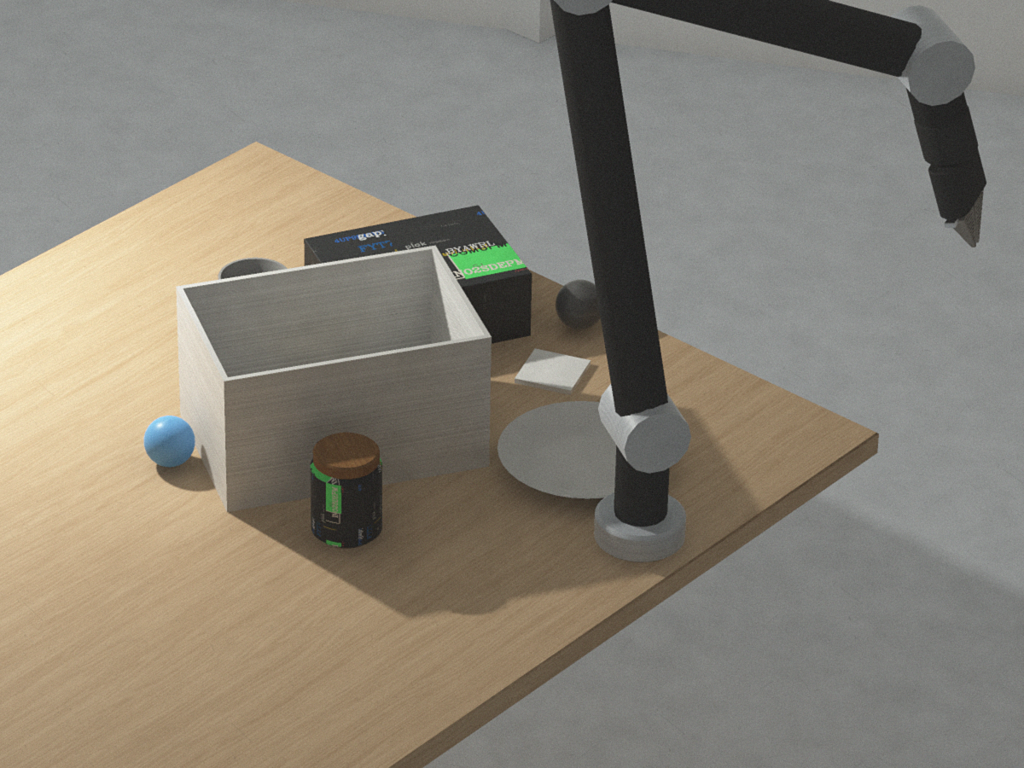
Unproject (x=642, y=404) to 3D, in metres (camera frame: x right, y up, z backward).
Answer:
(0.136, -0.021, -4.250)

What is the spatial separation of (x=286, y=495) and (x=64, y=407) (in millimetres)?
315

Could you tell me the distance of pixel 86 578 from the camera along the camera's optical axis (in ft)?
14.116

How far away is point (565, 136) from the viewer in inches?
265.98

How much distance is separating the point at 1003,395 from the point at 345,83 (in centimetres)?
138.9

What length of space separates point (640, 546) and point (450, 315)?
376 millimetres

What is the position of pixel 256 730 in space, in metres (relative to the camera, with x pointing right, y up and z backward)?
(-0.258, -0.349, -4.090)

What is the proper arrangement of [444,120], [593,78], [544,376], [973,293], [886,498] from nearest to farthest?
[593,78] → [544,376] → [886,498] → [973,293] → [444,120]

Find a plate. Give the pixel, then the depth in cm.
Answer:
(561, 450), 451.2 cm

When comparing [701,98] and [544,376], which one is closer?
[544,376]

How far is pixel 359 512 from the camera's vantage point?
14.197ft

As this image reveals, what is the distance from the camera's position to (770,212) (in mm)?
6558

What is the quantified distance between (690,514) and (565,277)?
78.24 inches

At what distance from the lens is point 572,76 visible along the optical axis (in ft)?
13.182

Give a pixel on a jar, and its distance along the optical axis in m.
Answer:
[346,490], 4.308 m

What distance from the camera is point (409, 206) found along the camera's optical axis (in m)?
6.554

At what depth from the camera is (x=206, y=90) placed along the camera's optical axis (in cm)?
686.6

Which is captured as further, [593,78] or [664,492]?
[664,492]

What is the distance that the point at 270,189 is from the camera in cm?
498.9
